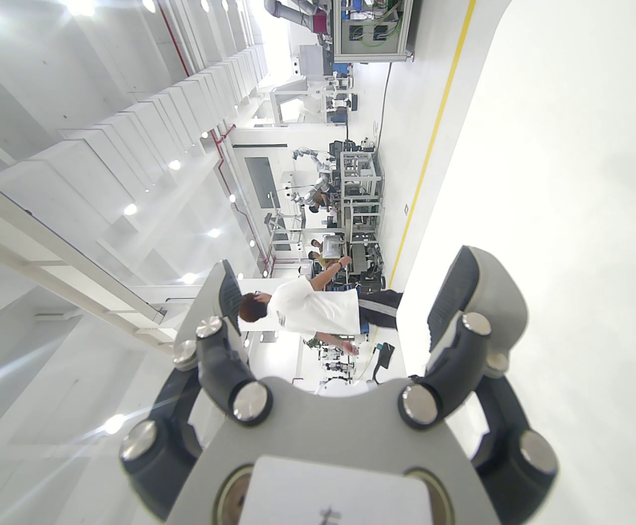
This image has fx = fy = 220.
the spot at pixel (353, 37) depth value: 2.49 m.
the spot at pixel (332, 211) distance from viewpoint: 4.83 m.
farther from lens, the spot at pixel (306, 198) or the spot at pixel (405, 35): The spot at pixel (306, 198).
